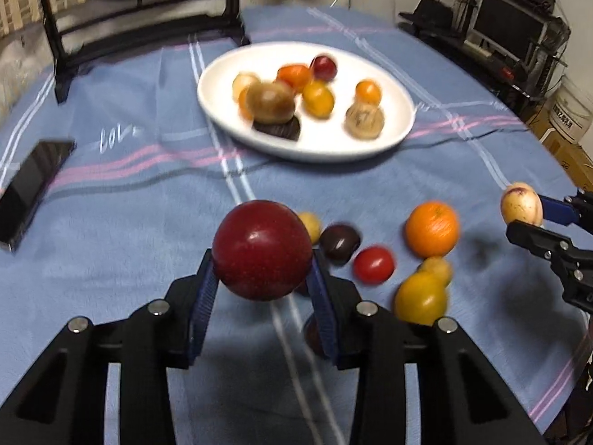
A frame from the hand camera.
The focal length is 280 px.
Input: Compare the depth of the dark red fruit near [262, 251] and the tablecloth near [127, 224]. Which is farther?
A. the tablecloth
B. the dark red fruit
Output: A
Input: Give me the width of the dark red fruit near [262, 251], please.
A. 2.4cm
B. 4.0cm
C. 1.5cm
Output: B
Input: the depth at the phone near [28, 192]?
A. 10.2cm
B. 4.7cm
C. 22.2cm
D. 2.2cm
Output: C
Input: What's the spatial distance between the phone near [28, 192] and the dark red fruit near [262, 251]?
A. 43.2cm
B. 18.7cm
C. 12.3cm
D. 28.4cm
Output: D
